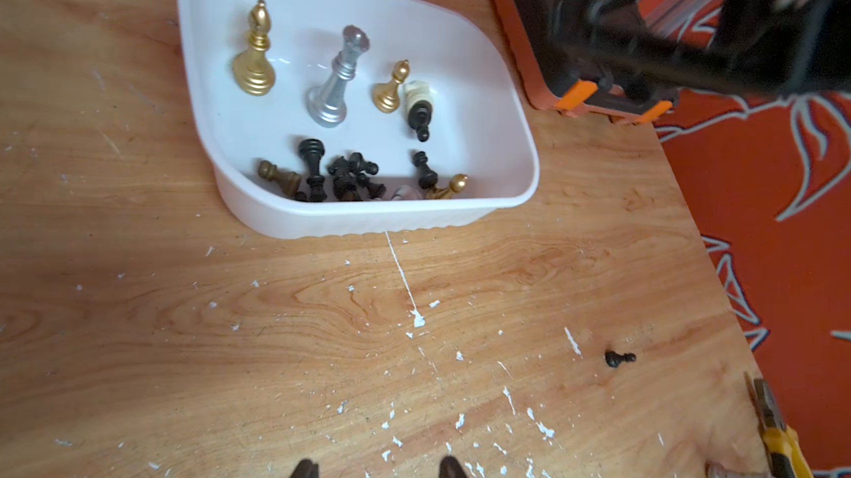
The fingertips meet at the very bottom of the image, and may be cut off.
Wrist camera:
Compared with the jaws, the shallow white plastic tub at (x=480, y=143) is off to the right.
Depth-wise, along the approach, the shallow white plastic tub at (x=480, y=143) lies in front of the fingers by 27.0 cm.
